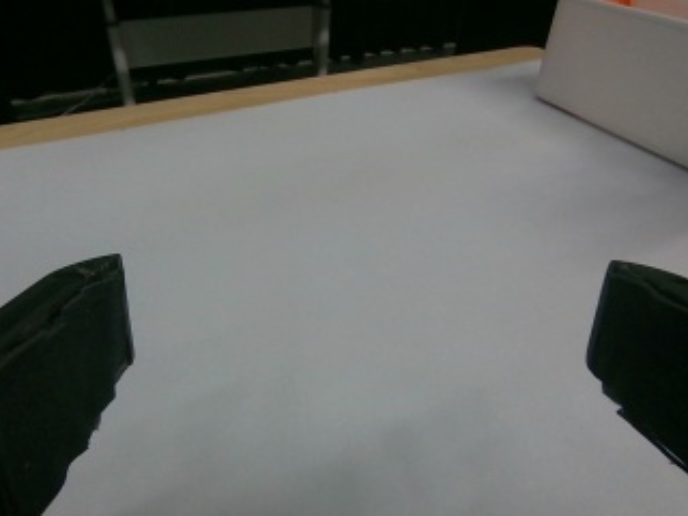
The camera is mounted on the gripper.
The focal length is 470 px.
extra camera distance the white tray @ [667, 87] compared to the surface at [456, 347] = 5.9 inches
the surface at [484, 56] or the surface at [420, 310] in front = the surface at [420, 310]
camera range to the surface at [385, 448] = 7.0 inches
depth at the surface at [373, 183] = 12.9 inches
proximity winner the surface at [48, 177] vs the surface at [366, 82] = the surface at [48, 177]
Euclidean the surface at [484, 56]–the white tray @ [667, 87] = 11.0 inches
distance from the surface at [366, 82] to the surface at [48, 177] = 13.9 inches
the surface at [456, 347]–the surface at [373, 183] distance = 5.7 inches
